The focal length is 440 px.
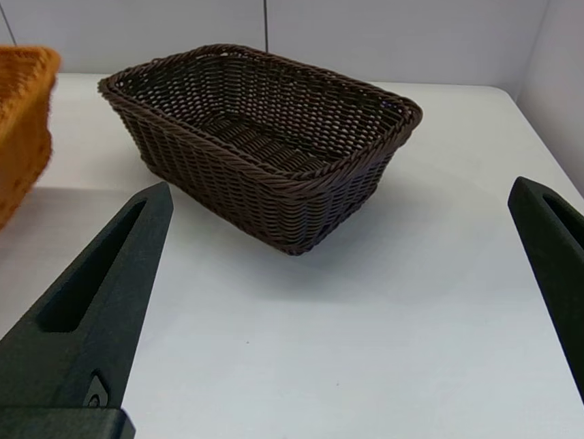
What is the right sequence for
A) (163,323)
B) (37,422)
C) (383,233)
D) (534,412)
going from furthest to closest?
1. (383,233)
2. (163,323)
3. (534,412)
4. (37,422)

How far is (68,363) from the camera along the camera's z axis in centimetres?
7.1

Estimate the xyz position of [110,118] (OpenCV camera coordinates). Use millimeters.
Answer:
(-250, -139, 607)

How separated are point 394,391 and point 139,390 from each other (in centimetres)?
17.1

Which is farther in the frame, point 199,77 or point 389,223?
point 199,77

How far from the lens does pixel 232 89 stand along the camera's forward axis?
0.56 m

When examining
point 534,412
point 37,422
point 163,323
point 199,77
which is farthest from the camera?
point 199,77

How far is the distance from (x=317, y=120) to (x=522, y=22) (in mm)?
370

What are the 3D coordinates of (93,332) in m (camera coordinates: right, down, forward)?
(-0.035, 0.020, 0.078)

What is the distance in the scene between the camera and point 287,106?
51.0cm

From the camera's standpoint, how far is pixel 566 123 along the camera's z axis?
0.55 meters

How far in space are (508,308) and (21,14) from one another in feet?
2.55

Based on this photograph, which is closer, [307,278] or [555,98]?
[307,278]

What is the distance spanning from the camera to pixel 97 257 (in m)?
0.09

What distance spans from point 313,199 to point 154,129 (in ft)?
0.57

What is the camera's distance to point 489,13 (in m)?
0.61

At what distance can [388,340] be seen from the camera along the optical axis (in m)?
0.33

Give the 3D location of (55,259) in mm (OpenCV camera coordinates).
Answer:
(-211, 36, 394)

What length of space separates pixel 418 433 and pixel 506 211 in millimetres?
259

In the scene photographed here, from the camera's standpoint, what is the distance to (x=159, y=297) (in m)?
0.36

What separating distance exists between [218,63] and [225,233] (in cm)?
24.0

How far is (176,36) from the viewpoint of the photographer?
675mm

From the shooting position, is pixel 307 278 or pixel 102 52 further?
pixel 102 52
